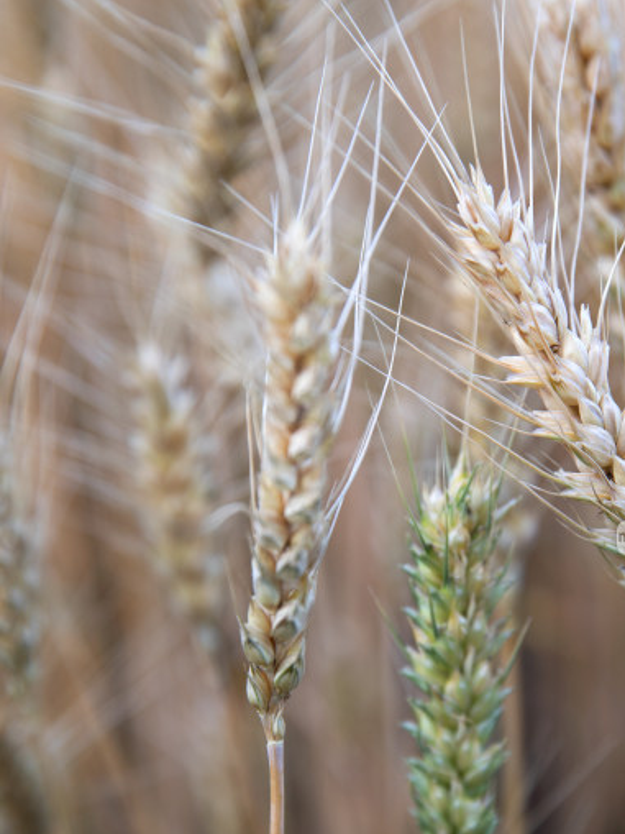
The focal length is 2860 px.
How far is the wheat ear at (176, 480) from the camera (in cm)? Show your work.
Endpoints: (152, 342), (203, 647)
Real span ≈ 6.0 cm
Span in pixels = √((203 − 152)² + (647 − 342)²) = 309 px
Depth = focal length × real span / span in pixels = 2860 × 6.0 / 309 = 55.5 cm
